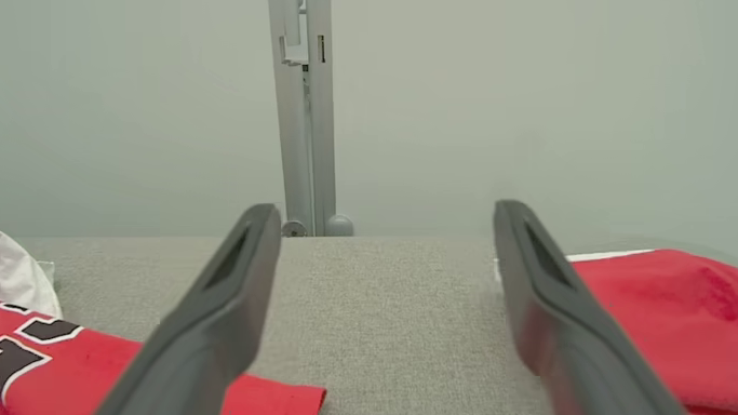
Operator: Tell which is farther away: the surface at <214, 170> or the red cloth at <713, 362>.
Robot: The surface at <214, 170>
Operator: Give the depth of the surface at <390, 144> relative to the camera. (Unit: cm)
Robot: 74.7 cm
Operator: What's the distance to the surface at <151, 164> from the camera position, in cm?
Robot: 75.8 cm
Operator: What's the range from the camera to the surface at <264, 178>, in cm?
Robot: 76.5 cm
Operator: depth from camera for the surface at <652, 282>
(Unit: cm)
Robot: 33.2 cm
Operator: distance from camera to the surface at <32, 370>, in cm?
Robot: 26.0 cm
Operator: Estimate how far from the lens the surface at <432, 42> is. (Unit: cm)
Robot: 68.4 cm
